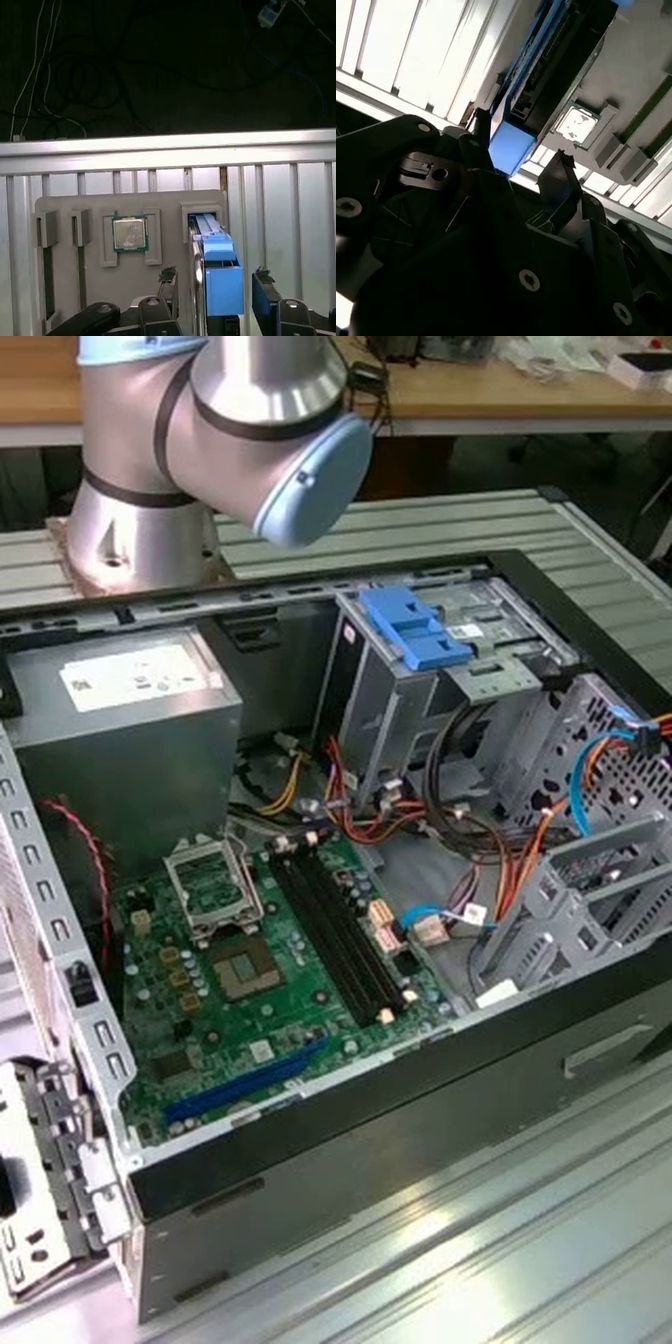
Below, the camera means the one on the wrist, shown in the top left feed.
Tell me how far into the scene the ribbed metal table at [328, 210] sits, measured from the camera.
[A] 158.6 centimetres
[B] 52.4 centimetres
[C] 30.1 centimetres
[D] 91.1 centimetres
[C] 30.1 centimetres

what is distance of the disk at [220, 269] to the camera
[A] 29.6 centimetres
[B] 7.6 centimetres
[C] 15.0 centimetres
[C] 15.0 centimetres

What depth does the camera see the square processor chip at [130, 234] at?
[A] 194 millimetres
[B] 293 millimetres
[B] 293 millimetres

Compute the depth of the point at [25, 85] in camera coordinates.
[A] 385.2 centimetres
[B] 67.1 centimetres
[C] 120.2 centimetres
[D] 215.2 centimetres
[C] 120.2 centimetres

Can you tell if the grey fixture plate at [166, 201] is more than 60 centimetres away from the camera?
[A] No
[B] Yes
[A] No

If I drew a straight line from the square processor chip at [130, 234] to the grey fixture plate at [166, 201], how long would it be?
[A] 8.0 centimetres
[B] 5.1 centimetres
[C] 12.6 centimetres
[B] 5.1 centimetres

